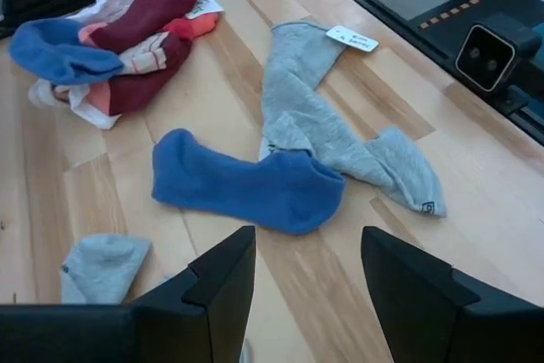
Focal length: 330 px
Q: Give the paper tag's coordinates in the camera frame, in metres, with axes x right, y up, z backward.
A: (0.073, 0.148, -0.333)
